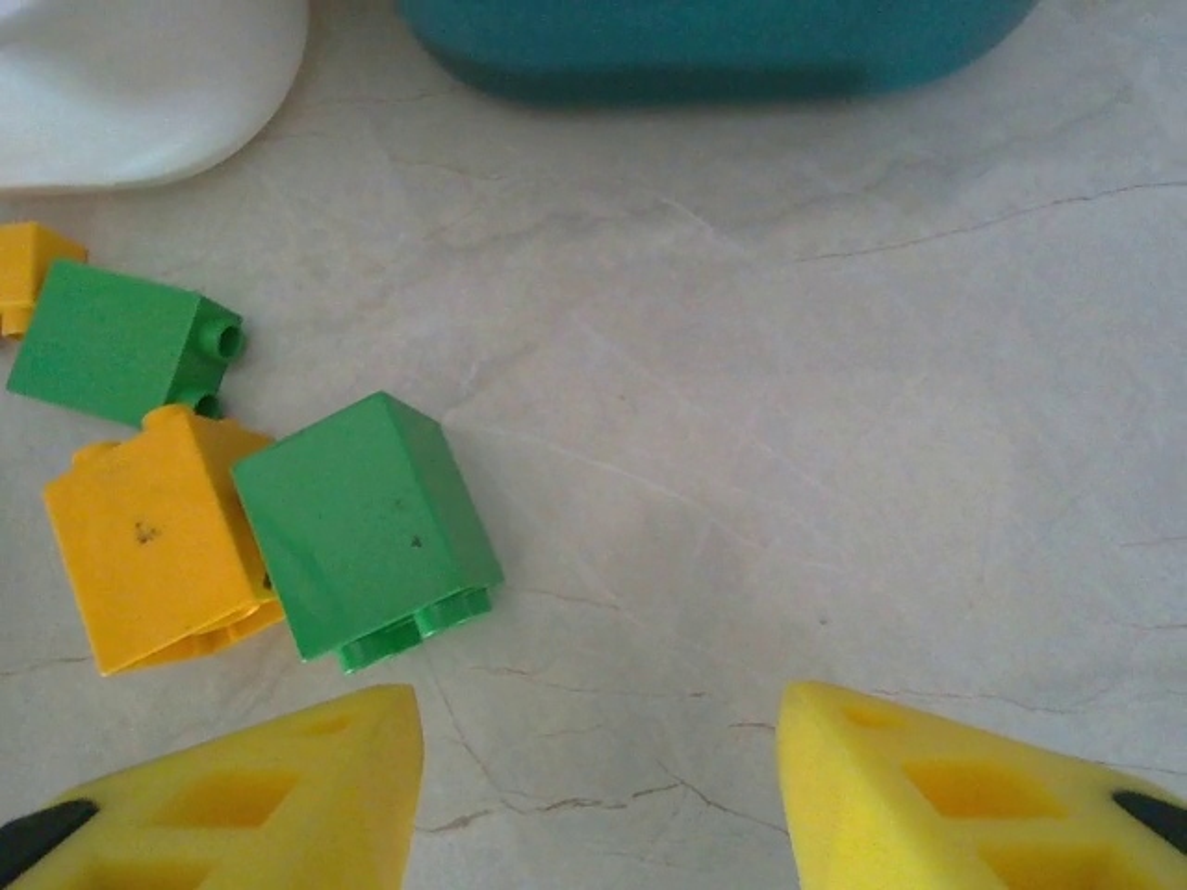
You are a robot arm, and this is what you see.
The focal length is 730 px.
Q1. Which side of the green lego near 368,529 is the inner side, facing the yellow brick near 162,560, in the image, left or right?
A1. Left

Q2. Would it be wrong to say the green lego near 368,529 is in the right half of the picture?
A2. Yes

